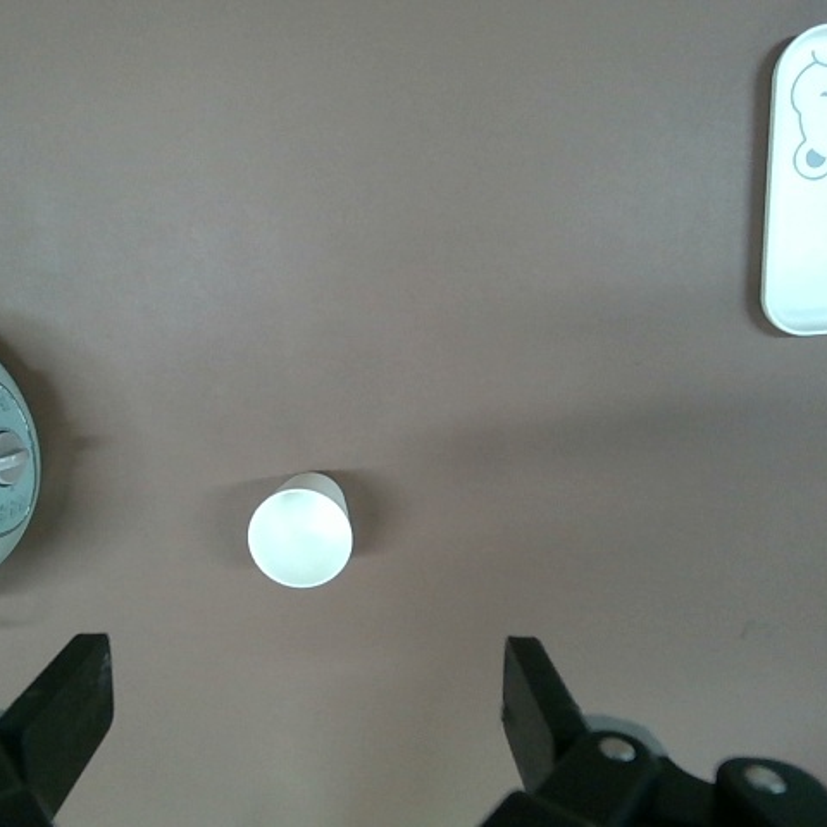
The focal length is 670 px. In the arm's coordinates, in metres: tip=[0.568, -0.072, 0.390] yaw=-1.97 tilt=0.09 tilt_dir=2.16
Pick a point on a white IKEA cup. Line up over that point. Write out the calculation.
White IKEA cup: pixel (300, 529)
Going straight down, the gripper lands at: (360, 419)
Offset right in the image ~ -0.041 m
Offset up in the image ~ -0.066 m
Image right, in the arm's axes = (cos(yaw), sin(yaw)) = (cos(-1.97), sin(-1.97)) = (-0.389, -0.921)
Image up, in the arm's axes = (-sin(yaw), cos(yaw)) = (0.921, -0.389)
Move = offset right * image right + offset up * image up = -0.041 * (-0.389, -0.921) + (-0.066) * (0.921, -0.389) = (-0.045, 0.063) m
Target = tip + move = (0.568, -0.072) + (-0.045, 0.063) = (0.523, -0.009) m
Length of the move = sqrt((-0.045)**2 + 0.063**2) = 0.077 m
Already lined up (within 0.02 m)? 0.077 >= 0.02, so no
